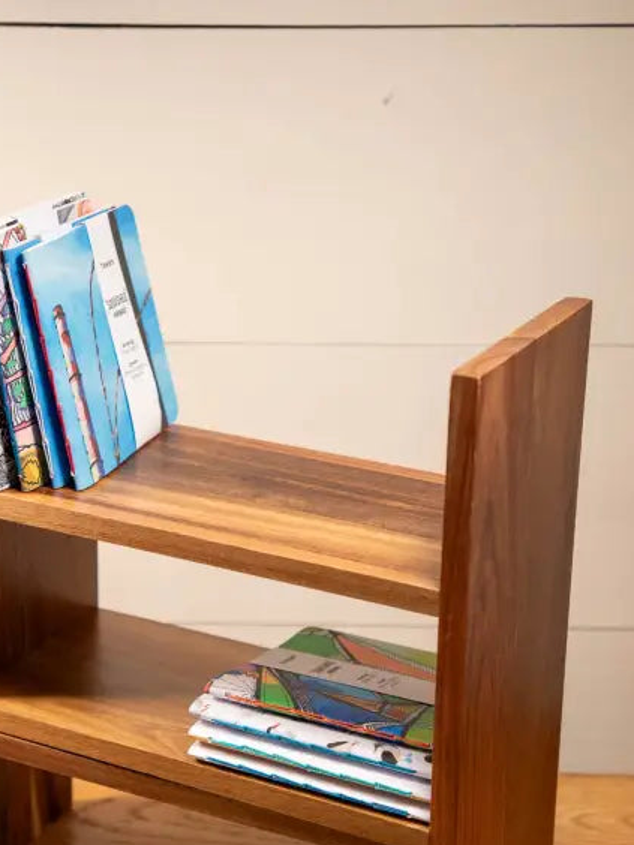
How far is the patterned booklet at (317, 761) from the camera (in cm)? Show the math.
Opposite edges: (190, 729), (431, 795)
True size ≈ 13.1 cm
Size in pixels = √((431 − 190)² + (795 − 729)²) = 250 px
Focal length ≈ 2910 px
Depth = focal length × true size / size in pixels = 2910 × 13.1 / 250 = 152.5 cm
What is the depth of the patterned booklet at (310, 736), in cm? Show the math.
Opposite edges: (191, 704), (431, 770)
True size ≈ 13.0 cm
Size in pixels = √((431 − 191)² + (770 − 704)²) = 249 px
Depth = focal length × true size / size in pixels = 2910 × 13.0 / 249 = 151.9 cm
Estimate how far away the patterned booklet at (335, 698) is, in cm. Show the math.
Opposite edges: (207, 685), (433, 742)
True size ≈ 12.5 cm
Size in pixels = √((433 − 207)² + (742 − 685)²) = 233 px
Depth = focal length × true size / size in pixels = 2910 × 12.5 / 233 = 156.1 cm
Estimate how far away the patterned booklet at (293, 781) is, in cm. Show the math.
Opposite edges: (190, 748), (429, 818)
True size ≈ 13.1 cm
Size in pixels = √((429 − 190)² + (818 − 748)²) = 249 px
Depth = focal length × true size / size in pixels = 2910 × 13.1 / 249 = 153.1 cm
